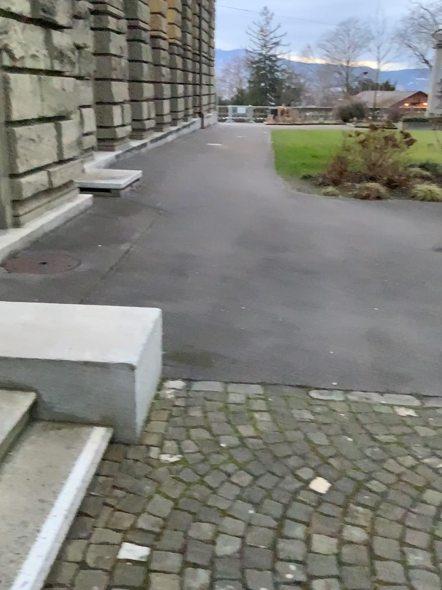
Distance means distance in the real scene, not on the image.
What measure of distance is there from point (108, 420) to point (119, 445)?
4.8 inches

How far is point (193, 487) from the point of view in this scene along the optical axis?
2447mm

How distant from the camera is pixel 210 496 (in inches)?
94.7

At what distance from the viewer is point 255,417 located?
2.99 meters

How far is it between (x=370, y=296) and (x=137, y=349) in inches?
104

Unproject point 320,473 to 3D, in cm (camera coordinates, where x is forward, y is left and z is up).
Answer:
(257, -41, -75)

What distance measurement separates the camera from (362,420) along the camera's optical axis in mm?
3002

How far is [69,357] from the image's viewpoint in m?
2.61

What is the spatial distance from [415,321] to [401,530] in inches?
89.9

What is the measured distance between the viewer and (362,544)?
2190mm

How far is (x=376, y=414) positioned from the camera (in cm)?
306

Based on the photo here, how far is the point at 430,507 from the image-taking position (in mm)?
2395

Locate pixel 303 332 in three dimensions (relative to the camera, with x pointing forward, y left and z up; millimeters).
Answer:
(4040, -548, -250)

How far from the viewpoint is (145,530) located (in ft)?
7.26

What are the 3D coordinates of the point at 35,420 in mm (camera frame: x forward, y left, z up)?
(2673, 826, -556)

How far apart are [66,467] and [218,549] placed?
0.67 meters
